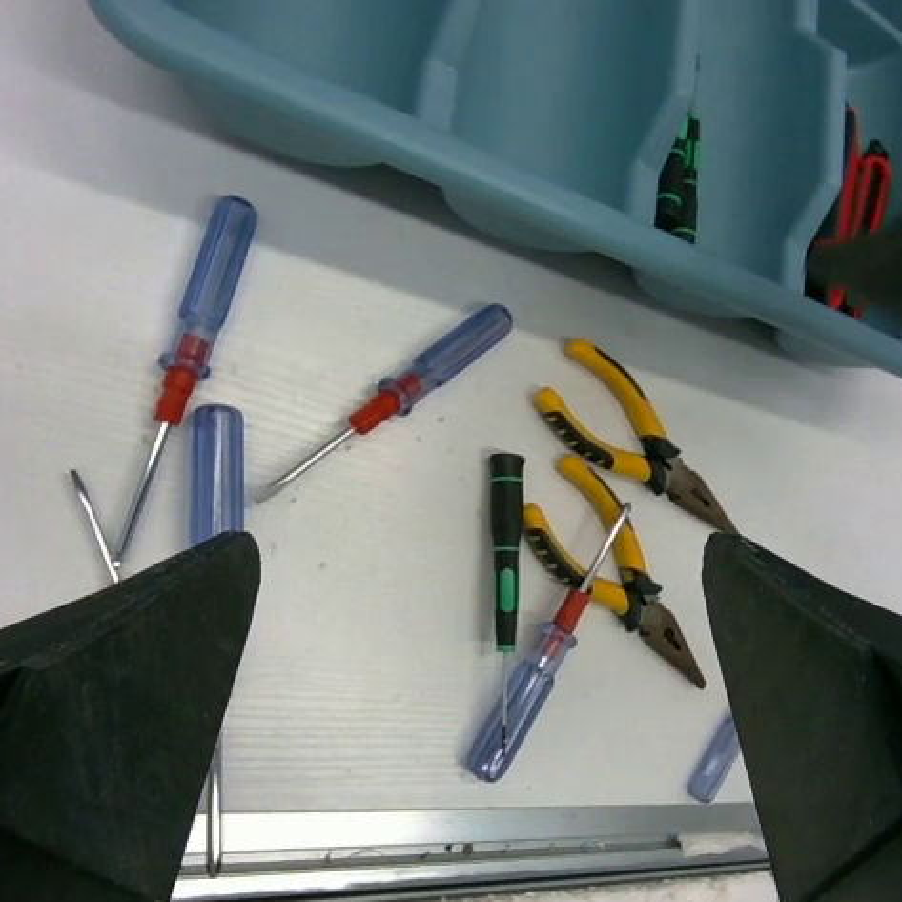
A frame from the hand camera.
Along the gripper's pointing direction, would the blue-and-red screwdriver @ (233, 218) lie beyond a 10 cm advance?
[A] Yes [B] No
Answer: A
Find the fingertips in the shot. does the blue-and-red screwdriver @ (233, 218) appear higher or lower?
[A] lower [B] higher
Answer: B
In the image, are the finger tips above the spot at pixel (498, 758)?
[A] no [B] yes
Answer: B
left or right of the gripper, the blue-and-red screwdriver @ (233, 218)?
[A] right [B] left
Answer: B
